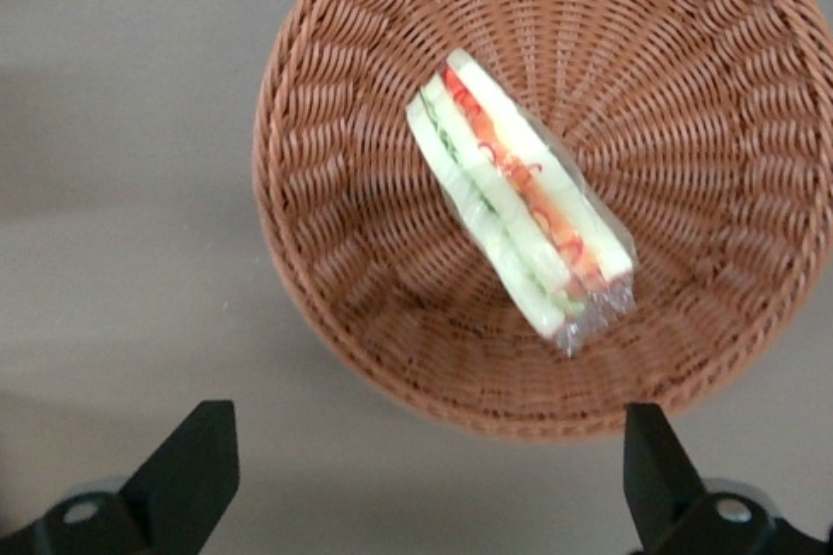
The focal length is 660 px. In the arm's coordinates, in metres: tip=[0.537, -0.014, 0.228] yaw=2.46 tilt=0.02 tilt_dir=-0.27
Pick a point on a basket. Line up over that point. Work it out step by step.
Basket: pixel (343, 38)
Where the gripper would land: (468, 228)
Gap right in the image ≈ -0.061 m
Gap up in the image ≈ 0.104 m
Image right, in the arm's axes = (cos(yaw), sin(yaw)) = (cos(2.46), sin(2.46)) = (-0.777, 0.630)
Image up, in the arm's axes = (-sin(yaw), cos(yaw)) = (-0.630, -0.777)
Move = gap right · image right + gap up · image up = -0.061 · (-0.777, 0.630) + 0.104 · (-0.630, -0.777) = (-0.018, -0.119) m
Target = tip + move = (0.537, -0.014) + (-0.018, -0.119) = (0.519, -0.133) m
Length of the move = √((-0.018)² + (-0.119)²) = 0.120 m
Lined up before the move (within 0.02 m)? 0.120 ≥ 0.02, so no
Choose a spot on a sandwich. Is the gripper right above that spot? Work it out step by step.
Sandwich: pixel (522, 200)
Where the gripper would land: (468, 228)
Gap right in the image ≈ 0.027 m
Gap up in the image ≈ 0.031 m
Image right, in the arm's axes = (cos(yaw), sin(yaw)) = (cos(2.46), sin(2.46)) = (-0.777, 0.630)
Image up, in the arm's axes = (-sin(yaw), cos(yaw)) = (-0.630, -0.777)
Move = gap right · image right + gap up · image up = 0.027 · (-0.777, 0.630) + 0.031 · (-0.630, -0.777) = (-0.041, -0.007) m
Target = tip + move = (0.537, -0.014) + (-0.041, -0.007) = (0.496, -0.021) m
Length of the move = √((-0.041)² + (-0.007)²) = 0.042 m
Lined up (within 0.02 m)? 0.042 ≥ 0.02, so no
